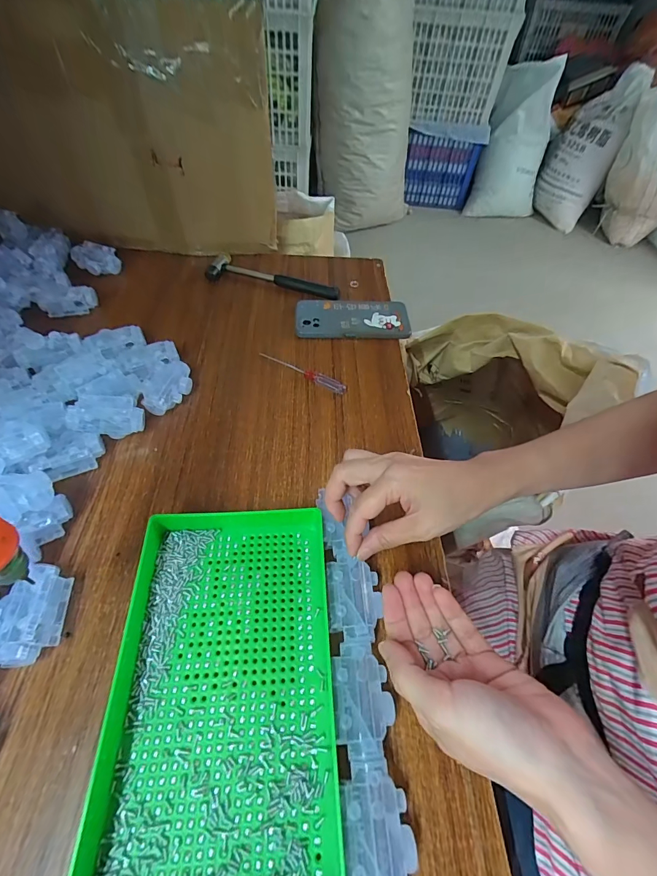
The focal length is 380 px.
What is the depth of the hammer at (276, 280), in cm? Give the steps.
Edge pixels: (207, 267), (338, 289)
Physical span across the line of sight ≈ 20.9 cm
Apparent span = √((338 − 207)² + (289 − 267)²) = 133 px
Depth = focal length × physical span ÷ apparent span = 380 × 20.9 ÷ 133 = 59.7 cm
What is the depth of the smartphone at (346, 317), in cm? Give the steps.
Edge pixels: (294, 319), (409, 320)
Physical span across the line of sight ≈ 16.7 cm
Apparent span = √((409 − 294)² + (320 − 319)²) = 115 px
Depth = focal length × physical span ÷ apparent span = 380 × 16.7 ÷ 115 = 55.2 cm
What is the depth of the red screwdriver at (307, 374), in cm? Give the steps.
Edge pixels: (262, 353), (344, 393)
Physical span across the line of sight ≈ 11.7 cm
Apparent span = √((344 − 262)² + (393 − 353)²) = 91 px
Depth = focal length × physical span ÷ apparent span = 380 × 11.7 ÷ 91 = 48.9 cm
